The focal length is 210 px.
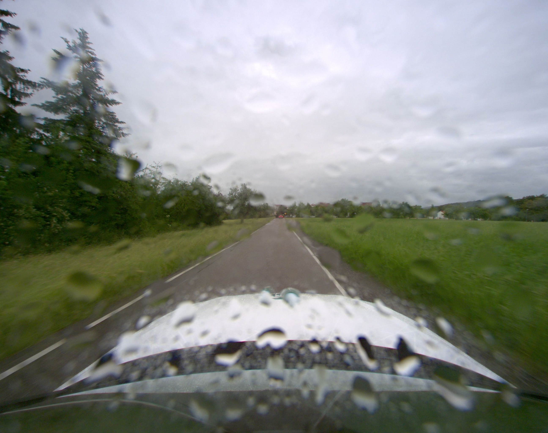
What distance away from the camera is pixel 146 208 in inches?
797

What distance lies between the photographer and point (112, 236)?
14738 millimetres

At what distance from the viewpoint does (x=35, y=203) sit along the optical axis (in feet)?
34.6

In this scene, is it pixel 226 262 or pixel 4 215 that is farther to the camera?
pixel 4 215

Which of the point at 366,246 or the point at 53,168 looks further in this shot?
the point at 53,168

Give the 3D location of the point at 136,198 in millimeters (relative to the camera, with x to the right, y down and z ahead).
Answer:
(-11612, -1393, 16844)

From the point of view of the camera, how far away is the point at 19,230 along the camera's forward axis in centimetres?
944

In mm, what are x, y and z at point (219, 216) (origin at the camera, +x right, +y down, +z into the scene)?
(-11378, 219, 40194)

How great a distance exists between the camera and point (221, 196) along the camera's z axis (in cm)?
3644

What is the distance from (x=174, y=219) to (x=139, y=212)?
901cm

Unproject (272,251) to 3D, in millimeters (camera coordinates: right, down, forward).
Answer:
(-254, 1617, 9397)

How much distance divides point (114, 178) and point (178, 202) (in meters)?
8.97

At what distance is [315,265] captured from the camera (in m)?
6.64

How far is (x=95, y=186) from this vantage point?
12858mm

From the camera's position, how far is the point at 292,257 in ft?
25.9

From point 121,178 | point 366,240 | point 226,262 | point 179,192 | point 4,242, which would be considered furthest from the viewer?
point 179,192

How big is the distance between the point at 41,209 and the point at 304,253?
13.5 metres

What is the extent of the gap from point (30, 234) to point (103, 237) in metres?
3.99

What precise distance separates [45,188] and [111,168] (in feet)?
12.8

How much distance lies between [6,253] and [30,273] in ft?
20.6

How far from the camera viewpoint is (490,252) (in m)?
5.04

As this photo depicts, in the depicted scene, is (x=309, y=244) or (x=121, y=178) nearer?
(x=309, y=244)

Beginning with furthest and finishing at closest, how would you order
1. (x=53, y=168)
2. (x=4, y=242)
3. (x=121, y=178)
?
(x=121, y=178)
(x=53, y=168)
(x=4, y=242)
